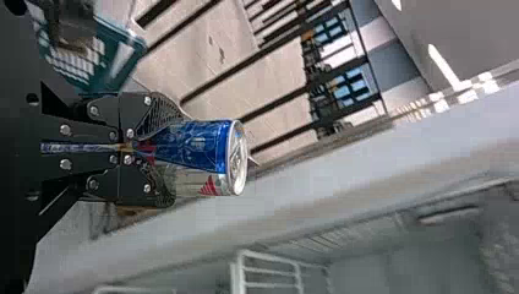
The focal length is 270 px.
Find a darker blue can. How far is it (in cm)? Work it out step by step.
Pixel: (187, 145)
Edge pixels: (149, 138), (227, 147)
Size in the image = √((227 − 149)² + (147 − 138)²) = 79 px
Physical size ≈ 4.5 cm
Distance from the camera = focal length × physical size ÷ size in the image = 270 × 4.5 ÷ 79 = 15.4 cm
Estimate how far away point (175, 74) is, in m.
1.284
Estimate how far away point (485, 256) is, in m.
0.444
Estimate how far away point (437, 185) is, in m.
0.238
